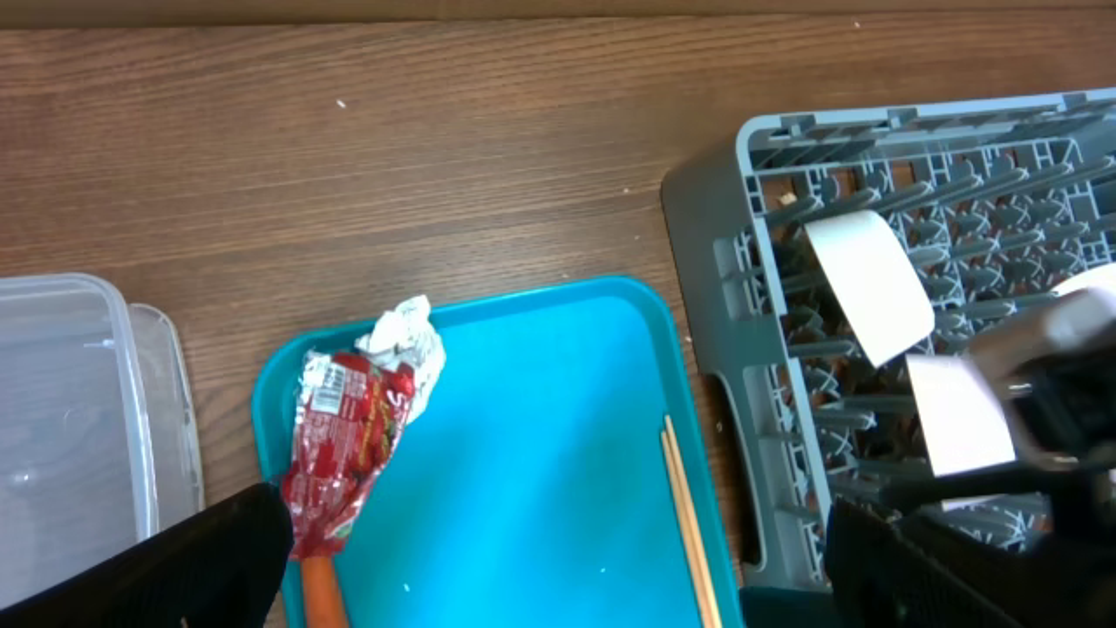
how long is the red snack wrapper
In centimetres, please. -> 12.6
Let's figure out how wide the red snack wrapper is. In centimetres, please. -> 5.7
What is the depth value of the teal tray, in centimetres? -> 40.5
